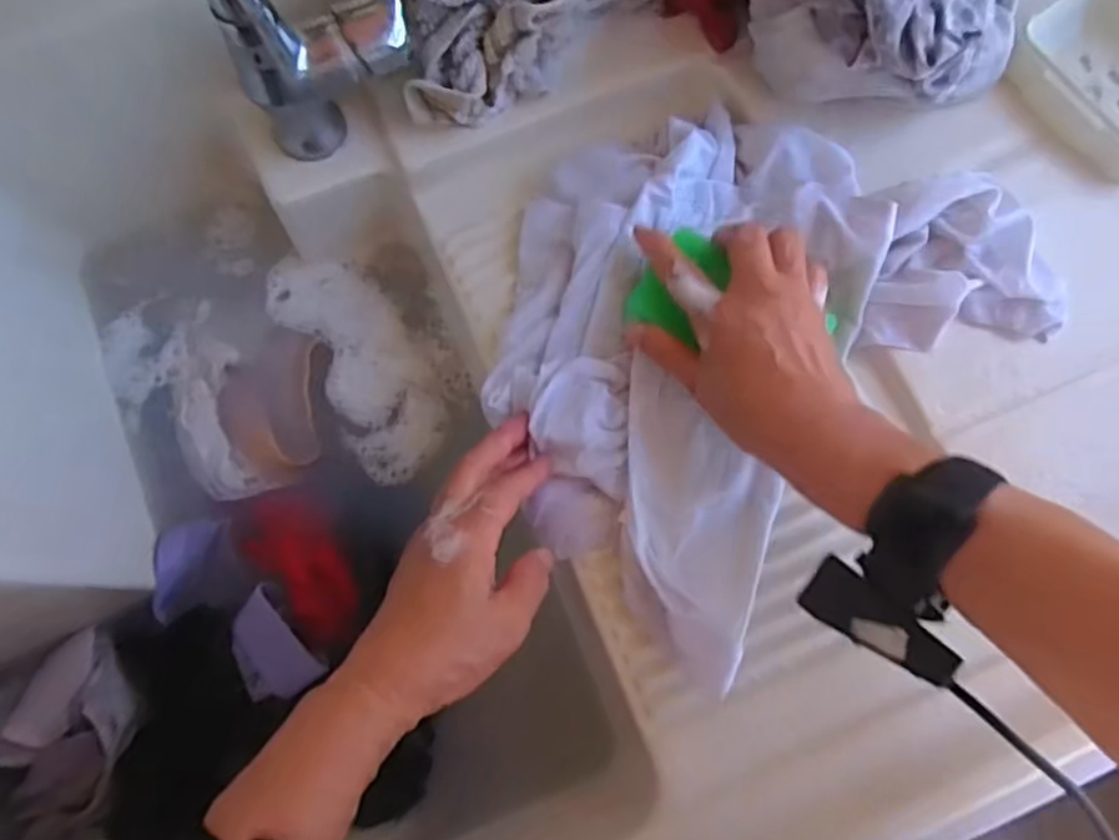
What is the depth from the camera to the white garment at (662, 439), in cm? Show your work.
Edge pixels: (1011, 194), (630, 605)
True size across the line of sight ≈ 31.1 cm
Size in pixels = √((1011 − 630)² + (605 − 194)²) = 560 px
Focal length ≈ 790 px
Distance = focal length × true size / size in pixels = 790 × 31.1 / 560 = 43.9 cm
